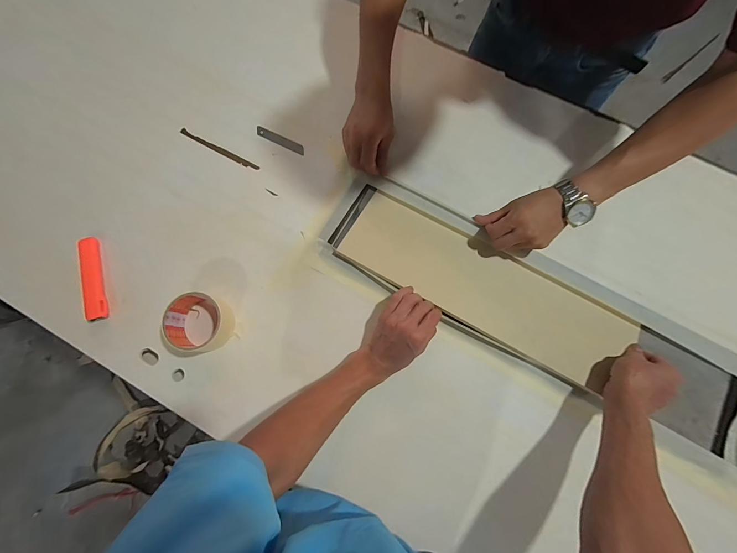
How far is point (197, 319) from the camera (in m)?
0.44
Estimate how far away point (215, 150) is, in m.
0.57
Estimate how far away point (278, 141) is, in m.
0.57
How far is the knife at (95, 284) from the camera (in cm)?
49.8
